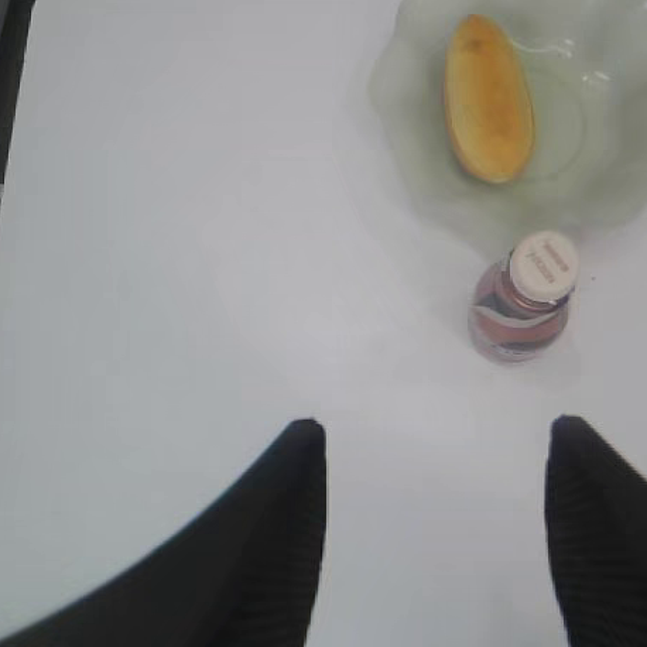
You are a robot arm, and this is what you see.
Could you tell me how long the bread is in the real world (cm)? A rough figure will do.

Looks like 12 centimeters.

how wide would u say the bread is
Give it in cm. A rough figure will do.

That'd be about 6 centimeters.

